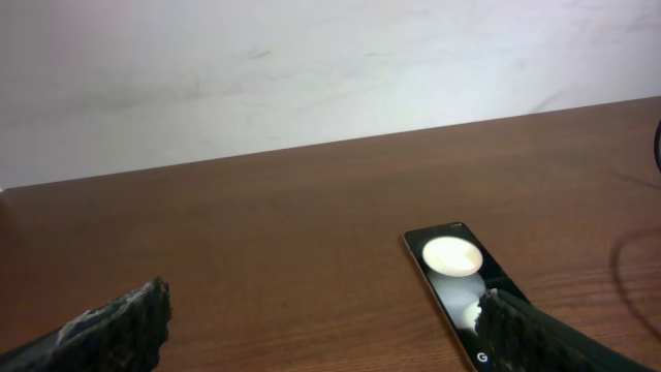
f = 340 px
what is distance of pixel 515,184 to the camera 43.7 cm
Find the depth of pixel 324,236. 39.0 cm
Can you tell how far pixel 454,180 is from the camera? 46.1 cm
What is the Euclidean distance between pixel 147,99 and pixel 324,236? 39.1 cm
